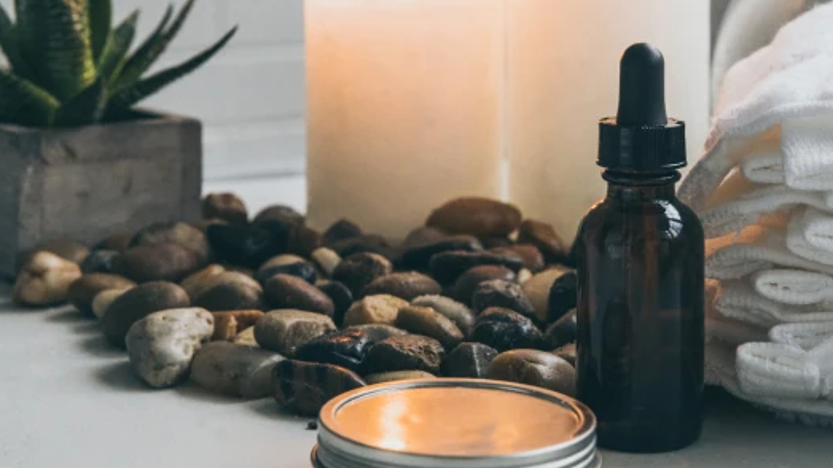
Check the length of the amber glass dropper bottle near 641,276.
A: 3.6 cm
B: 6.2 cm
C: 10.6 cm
C
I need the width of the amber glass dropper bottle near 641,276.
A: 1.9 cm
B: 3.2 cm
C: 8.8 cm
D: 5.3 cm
B
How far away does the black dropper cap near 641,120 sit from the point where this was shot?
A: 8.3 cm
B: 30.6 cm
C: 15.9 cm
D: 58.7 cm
D
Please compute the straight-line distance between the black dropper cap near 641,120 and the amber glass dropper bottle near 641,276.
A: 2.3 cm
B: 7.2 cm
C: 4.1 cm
C
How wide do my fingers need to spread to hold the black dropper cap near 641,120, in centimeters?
2.2 cm
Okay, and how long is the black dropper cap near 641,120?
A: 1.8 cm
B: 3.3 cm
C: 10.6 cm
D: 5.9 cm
B
